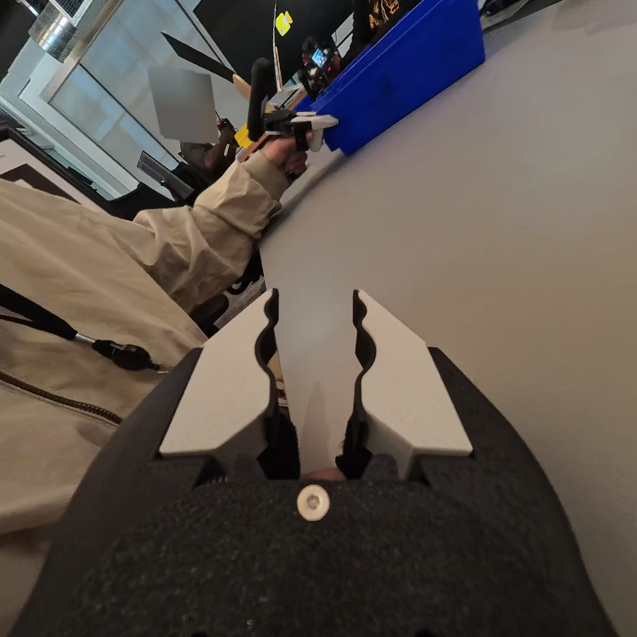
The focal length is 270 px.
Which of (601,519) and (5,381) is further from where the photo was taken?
(5,381)

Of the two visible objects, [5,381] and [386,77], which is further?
[386,77]

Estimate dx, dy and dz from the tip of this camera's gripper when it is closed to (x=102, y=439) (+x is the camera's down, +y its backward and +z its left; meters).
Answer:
(0.120, -0.081, 0.188)

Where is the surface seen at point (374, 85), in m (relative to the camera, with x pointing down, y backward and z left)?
(-0.419, -0.482, -0.100)

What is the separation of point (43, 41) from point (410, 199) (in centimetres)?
514.7

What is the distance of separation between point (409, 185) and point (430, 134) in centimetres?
12.5

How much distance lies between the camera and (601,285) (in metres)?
0.143

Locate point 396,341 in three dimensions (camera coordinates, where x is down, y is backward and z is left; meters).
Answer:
(0.008, -0.095, -0.028)

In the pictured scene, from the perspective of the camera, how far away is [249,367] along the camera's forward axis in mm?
85

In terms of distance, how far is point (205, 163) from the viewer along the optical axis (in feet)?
6.760

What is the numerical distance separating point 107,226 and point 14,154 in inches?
13.95

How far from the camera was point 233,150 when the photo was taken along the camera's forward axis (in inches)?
75.42

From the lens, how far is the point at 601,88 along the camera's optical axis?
22.8 cm

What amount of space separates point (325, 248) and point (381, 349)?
310 millimetres

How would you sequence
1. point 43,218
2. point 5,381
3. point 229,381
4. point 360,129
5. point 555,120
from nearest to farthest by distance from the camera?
1. point 229,381
2. point 5,381
3. point 555,120
4. point 43,218
5. point 360,129

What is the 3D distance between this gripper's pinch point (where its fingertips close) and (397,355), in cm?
7.4

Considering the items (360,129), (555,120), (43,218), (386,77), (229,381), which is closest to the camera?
(229,381)

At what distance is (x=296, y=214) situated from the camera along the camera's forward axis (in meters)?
0.572

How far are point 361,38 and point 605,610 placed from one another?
1711mm

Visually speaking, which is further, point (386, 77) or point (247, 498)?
point (386, 77)

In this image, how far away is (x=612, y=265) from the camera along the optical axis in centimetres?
14.5

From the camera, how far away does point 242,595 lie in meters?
0.039

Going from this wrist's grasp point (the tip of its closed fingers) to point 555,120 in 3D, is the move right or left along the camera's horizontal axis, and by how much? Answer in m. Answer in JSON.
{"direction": "right", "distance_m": 0.213}

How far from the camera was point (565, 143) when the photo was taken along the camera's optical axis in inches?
8.54

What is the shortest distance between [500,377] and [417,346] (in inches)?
3.45

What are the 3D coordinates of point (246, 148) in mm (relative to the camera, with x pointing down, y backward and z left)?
(-1147, -1807, 488)

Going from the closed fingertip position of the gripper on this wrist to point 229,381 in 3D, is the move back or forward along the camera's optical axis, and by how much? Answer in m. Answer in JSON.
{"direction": "back", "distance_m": 0.073}
